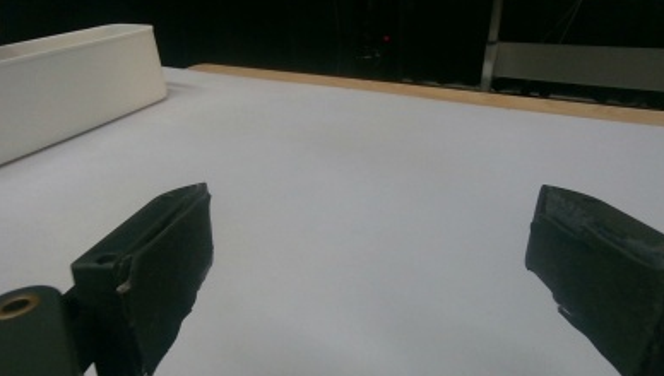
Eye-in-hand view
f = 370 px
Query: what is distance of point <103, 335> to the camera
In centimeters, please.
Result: 6.3 centimeters.
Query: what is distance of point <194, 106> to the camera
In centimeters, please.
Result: 47.8 centimeters.
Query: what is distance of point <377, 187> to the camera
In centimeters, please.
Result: 29.5 centimeters.
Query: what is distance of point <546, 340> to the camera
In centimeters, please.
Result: 17.6 centimeters.
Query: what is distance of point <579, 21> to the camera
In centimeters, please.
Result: 155.0 centimeters.
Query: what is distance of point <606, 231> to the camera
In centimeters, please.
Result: 6.9 centimeters.
